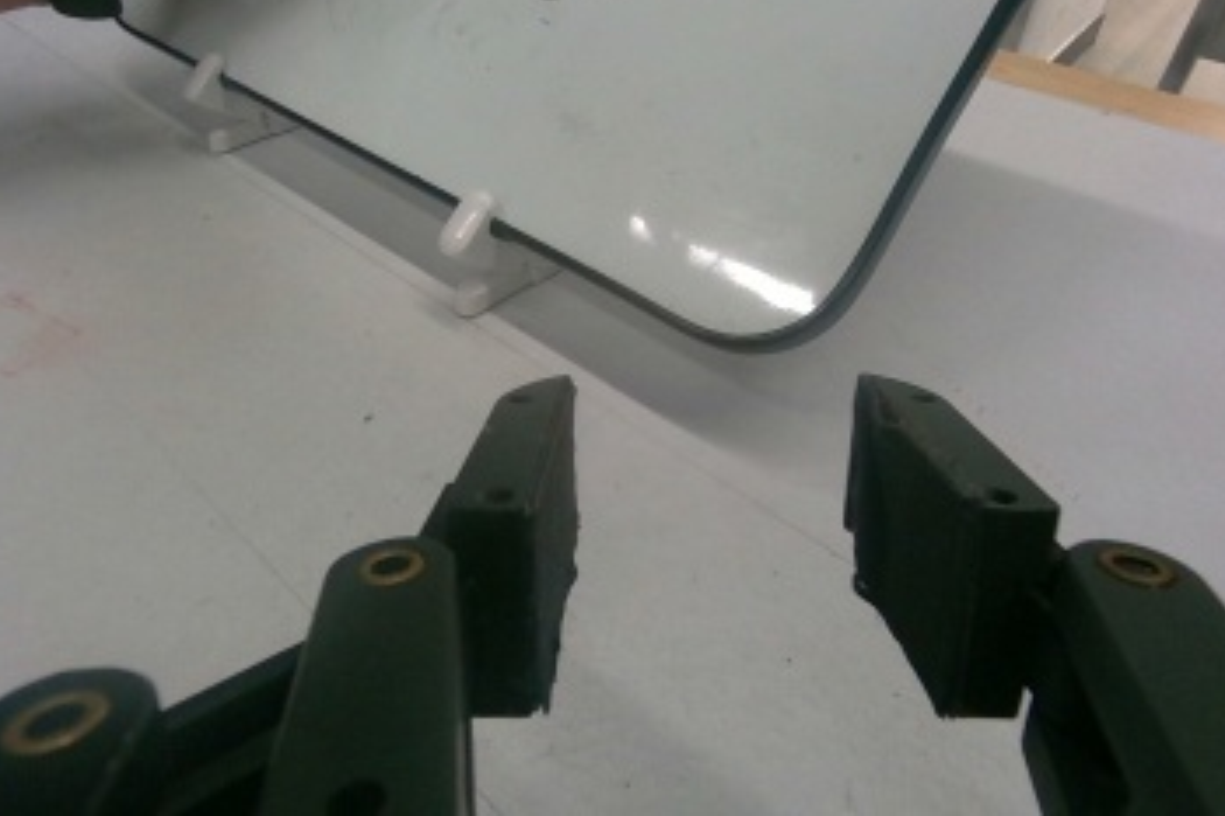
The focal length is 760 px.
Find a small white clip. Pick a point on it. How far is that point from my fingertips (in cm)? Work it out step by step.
Where the fingertips would meet: pixel (706, 439), depth ~ 11.2 cm
Small white clip: pixel (509, 267), depth ~ 24.8 cm
Forward = object depth - fingertip depth = 24.8 - 11.2 = 13.6 cm
Right of the fingertips ~ -5.3 cm
Down from the fingertips ~ -4.8 cm
Total distance = sqrt(forward**2 + right**2 + down**2) = sqrt(13.6**2 + (-5.3)**2 + (-4.8)**2) = 15.4 cm
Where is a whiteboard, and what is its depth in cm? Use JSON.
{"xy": [691, 120], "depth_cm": 21.1}
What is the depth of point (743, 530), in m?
0.191
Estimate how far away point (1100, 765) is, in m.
0.063
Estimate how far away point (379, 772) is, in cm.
4.9
